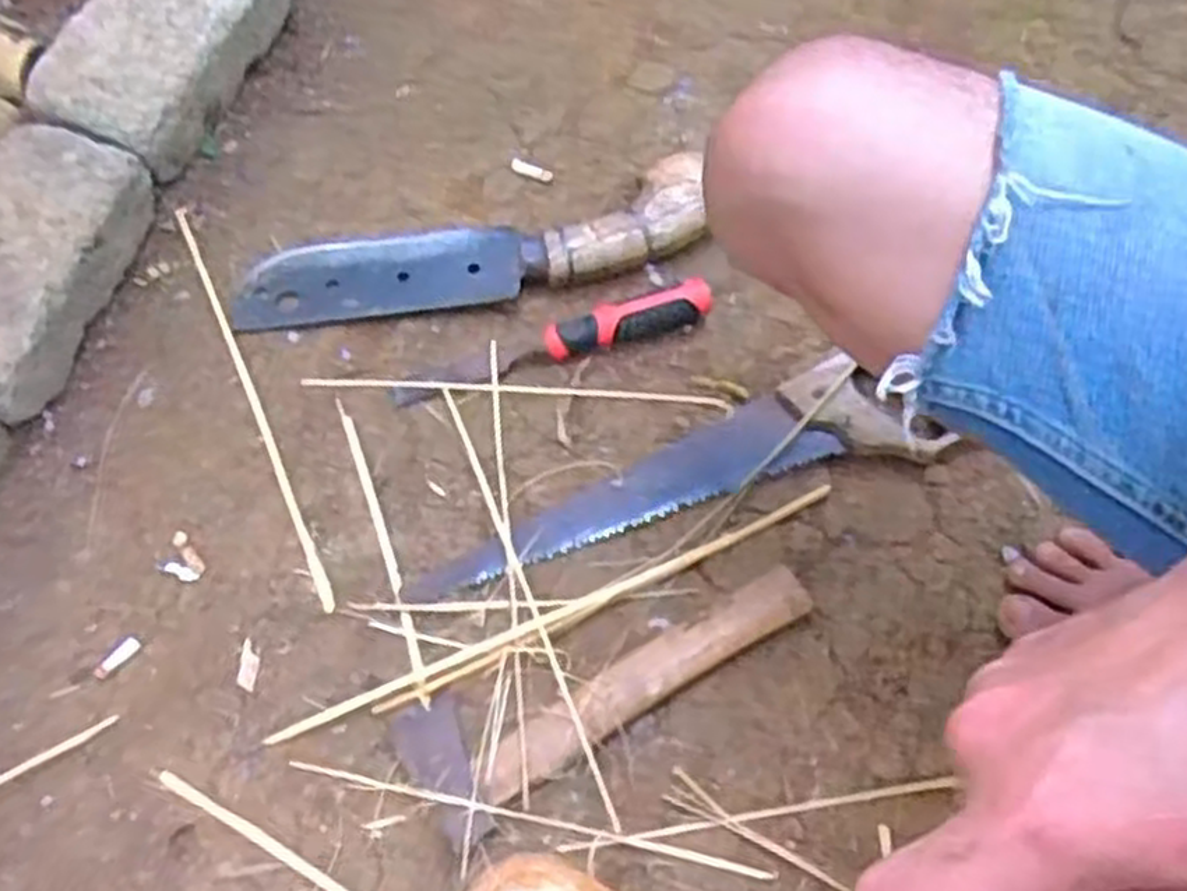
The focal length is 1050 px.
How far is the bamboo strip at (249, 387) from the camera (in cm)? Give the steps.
Opposite edges: (181, 209), (333, 612)
Actual span parallel to the image plane ≈ 30.9 cm
Span in the image = √((333 − 181)² + (612 − 209)²) = 431 px
Distance = focal length × actual span / span in the image = 1050 × 30.9 / 431 = 75.3 cm
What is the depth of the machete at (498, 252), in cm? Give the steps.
Opposite edges: (231, 321), (705, 204)
Actual span parallel to the image plane ≈ 36.3 cm
Span in the image = √((705 − 231)² + (321 − 204)²) = 488 px
Distance = focal length × actual span / span in the image = 1050 × 36.3 / 488 = 78.1 cm
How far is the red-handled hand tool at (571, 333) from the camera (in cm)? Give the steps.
Opposite edges: (391, 390), (713, 296)
Actual span parallel to the image plane ≈ 24.0 cm
Span in the image = √((713 − 391)² + (390 − 296)²) = 335 px
Distance = focal length × actual span / span in the image = 1050 × 24.0 / 335 = 75.2 cm
